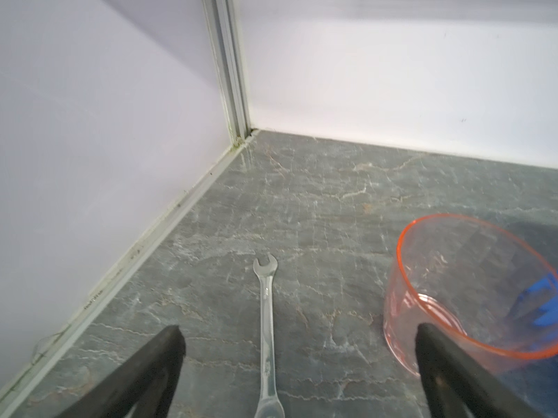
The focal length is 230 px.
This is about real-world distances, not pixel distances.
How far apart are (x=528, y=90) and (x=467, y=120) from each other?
7.5cm

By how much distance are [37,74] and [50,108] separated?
0.95 inches

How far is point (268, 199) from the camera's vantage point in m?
0.32

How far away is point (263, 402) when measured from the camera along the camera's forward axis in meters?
0.17

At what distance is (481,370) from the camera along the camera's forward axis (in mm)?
67

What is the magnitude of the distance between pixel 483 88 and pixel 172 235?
0.47m

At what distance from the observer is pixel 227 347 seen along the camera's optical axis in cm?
19.7

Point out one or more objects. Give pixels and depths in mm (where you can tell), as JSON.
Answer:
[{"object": "steel wrench", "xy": [266, 326], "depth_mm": 204}, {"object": "pink cup", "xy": [477, 289]}]

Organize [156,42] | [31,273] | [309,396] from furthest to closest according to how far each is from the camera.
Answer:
[156,42]
[31,273]
[309,396]

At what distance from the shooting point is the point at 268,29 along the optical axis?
0.39m

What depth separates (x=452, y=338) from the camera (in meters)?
0.11

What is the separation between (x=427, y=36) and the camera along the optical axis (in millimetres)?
317

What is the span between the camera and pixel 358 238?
262 mm

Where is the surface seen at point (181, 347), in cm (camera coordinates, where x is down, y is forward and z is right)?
(5.2, 9.9, -3.9)

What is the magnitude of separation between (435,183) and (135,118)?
39.7 centimetres

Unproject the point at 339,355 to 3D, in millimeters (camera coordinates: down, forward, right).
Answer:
(107, 183, 48)

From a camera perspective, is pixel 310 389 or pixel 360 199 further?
pixel 360 199

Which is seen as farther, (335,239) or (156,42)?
(156,42)
